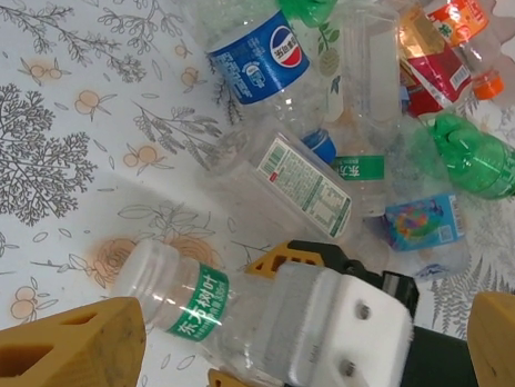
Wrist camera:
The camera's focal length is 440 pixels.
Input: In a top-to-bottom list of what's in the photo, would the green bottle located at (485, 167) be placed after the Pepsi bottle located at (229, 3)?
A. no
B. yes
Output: B
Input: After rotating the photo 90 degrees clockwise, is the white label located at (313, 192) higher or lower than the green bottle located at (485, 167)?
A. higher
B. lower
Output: A
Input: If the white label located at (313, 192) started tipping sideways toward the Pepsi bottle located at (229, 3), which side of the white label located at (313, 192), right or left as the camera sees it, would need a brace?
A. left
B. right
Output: A
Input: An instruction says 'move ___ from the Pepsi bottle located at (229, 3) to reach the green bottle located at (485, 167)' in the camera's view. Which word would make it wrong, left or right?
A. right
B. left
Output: B
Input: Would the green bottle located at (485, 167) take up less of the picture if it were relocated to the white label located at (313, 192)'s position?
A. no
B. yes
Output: A
